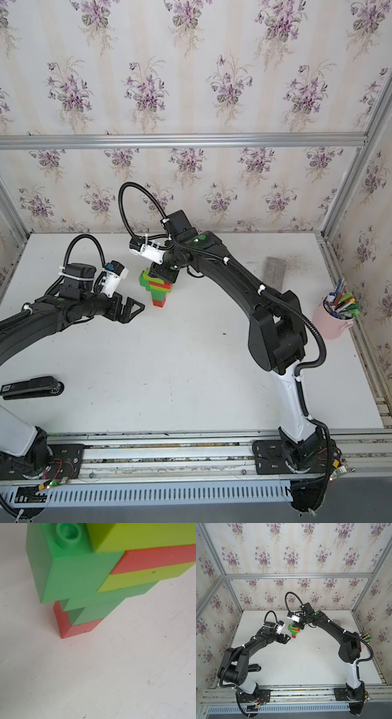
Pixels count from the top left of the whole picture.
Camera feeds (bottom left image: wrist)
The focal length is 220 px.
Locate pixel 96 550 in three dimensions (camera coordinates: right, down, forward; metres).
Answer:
(-0.001, -0.024, 0.081)

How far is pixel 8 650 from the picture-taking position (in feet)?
0.624

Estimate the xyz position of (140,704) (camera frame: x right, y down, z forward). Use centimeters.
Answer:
(4.1, 7.7, 21.8)

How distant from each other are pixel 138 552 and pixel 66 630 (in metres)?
0.117

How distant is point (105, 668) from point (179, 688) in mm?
86

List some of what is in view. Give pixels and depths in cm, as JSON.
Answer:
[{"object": "green block", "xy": [85, 568], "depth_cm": 9.1}]

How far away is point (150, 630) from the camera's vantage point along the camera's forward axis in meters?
0.249

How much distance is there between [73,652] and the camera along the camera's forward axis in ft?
0.688

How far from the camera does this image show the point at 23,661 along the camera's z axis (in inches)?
7.54

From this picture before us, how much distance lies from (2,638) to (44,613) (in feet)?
0.144

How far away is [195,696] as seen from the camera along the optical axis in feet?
0.797

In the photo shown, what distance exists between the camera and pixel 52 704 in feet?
0.622

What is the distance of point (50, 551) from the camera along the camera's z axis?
0.079m

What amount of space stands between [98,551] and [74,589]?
0.029 m

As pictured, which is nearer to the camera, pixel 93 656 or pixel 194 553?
pixel 194 553

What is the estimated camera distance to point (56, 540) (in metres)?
0.079

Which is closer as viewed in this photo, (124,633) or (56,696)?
(56,696)

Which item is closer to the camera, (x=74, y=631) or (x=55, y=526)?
(x=55, y=526)
